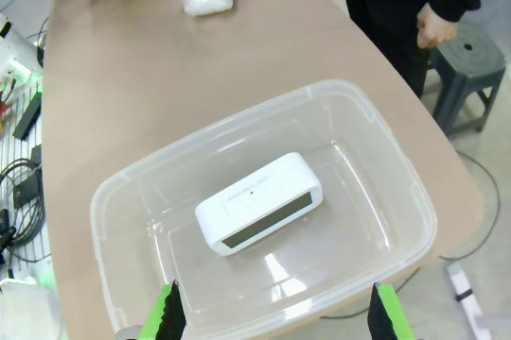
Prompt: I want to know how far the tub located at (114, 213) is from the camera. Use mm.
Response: The tub located at (114, 213) sits about 382 mm away.

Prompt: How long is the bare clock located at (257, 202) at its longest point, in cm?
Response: It comes to about 13.3 cm.

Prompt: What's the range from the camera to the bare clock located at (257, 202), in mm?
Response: Maybe 351 mm.

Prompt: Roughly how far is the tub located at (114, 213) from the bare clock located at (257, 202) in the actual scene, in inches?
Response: They're about 6.8 in apart.

